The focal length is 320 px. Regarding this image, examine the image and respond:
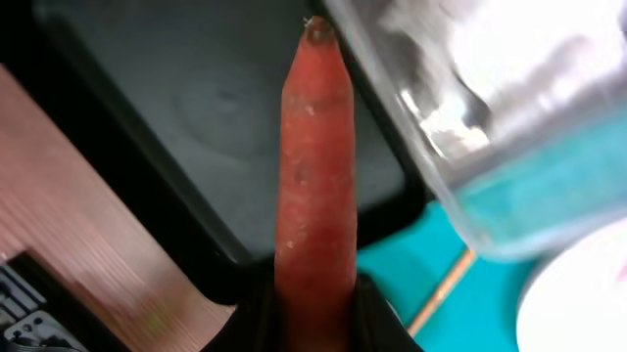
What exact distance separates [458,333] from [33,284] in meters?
0.40

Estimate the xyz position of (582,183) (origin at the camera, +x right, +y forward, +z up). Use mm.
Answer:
(185, 218, -4)

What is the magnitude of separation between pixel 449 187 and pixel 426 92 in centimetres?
7.1

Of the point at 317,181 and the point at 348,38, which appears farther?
the point at 348,38

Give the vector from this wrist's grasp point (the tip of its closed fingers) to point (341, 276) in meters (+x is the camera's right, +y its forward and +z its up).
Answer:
(0.007, -0.021, 0.010)

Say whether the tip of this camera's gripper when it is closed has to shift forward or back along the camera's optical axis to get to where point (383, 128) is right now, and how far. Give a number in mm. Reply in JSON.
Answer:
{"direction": "forward", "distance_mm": 128}

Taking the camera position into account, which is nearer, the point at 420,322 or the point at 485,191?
the point at 485,191

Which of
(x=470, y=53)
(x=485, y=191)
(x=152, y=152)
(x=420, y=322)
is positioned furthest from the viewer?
(x=420, y=322)

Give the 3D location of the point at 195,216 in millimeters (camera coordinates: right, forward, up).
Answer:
(-100, 267, -33)

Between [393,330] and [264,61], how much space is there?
0.636ft

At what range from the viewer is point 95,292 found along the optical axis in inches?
12.51

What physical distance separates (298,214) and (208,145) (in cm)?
18.9

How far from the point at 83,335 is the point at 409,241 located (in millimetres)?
326

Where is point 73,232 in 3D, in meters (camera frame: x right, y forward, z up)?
(-0.223, 0.293, -0.051)

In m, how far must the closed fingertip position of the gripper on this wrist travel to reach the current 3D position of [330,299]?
0.02

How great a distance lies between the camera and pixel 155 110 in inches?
9.28

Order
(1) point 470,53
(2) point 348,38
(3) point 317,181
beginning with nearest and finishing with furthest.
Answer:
1. (3) point 317,181
2. (1) point 470,53
3. (2) point 348,38

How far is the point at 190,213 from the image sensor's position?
0.27 meters

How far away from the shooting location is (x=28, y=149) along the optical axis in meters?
0.27

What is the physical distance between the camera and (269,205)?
0.26m

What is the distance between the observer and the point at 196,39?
8.44 inches

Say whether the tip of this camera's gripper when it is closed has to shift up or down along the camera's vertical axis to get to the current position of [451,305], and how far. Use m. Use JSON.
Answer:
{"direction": "down", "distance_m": 0.075}

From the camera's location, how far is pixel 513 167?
218 millimetres

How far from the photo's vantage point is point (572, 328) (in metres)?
0.24

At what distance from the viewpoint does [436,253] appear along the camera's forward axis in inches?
9.93

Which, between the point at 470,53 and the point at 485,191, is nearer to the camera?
the point at 470,53

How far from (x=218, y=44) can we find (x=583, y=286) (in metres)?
0.30
